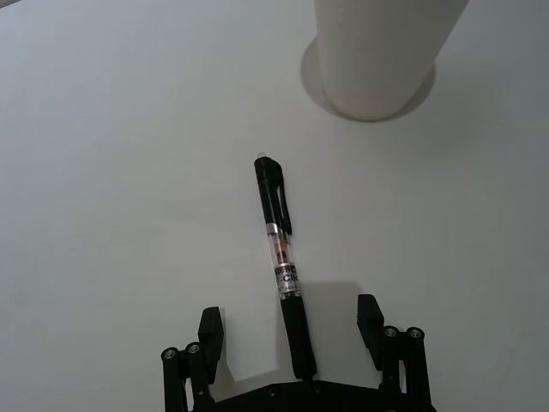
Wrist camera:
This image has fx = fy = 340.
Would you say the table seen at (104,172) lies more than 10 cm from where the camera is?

Yes.

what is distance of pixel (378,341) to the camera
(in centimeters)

Around 15.4 cm.

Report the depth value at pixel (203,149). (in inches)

Depth: 8.8 in.

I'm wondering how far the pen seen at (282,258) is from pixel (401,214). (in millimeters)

Just about 76 mm.

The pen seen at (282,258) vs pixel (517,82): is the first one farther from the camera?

No.

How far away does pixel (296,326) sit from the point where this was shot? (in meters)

I'd estimate 0.173 m.

